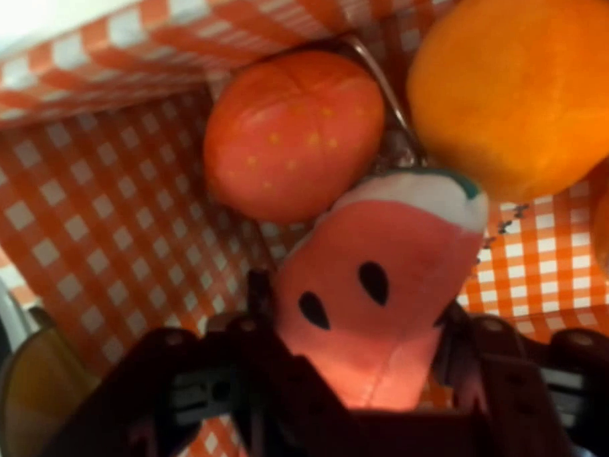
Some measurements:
Can you estimate how wide the red oval plush at (x=294, y=137) actually is? Reply in plain English. -> Roughly 5 centimetres.
how far away is the checked basket at (x=80, y=224) from the camera in this shot
Reply in plain English. -> 12 centimetres or so.
What's the spatial distance between the watermelon plush toy at (x=401, y=259) and the round orange plush at (x=529, y=98)? Reply in plain English. -> approx 5 centimetres
